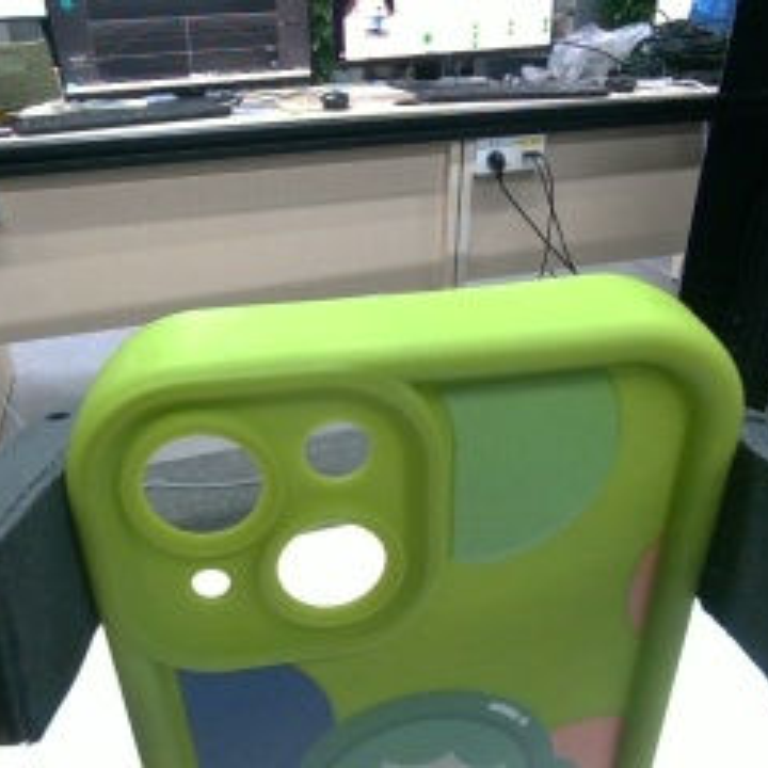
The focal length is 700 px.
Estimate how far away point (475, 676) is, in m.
0.092
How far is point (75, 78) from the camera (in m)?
1.641
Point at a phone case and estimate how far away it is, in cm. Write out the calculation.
Location: (420, 616)
Opposite edges: (78, 521), (712, 521)
Apparent size = 712 - 78 = 634 px
True size: about 7.6 cm
Depth = focal length * true size / apparent size = 700 * 7.6 / 634 = 8.4 cm
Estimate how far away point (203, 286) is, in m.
1.585
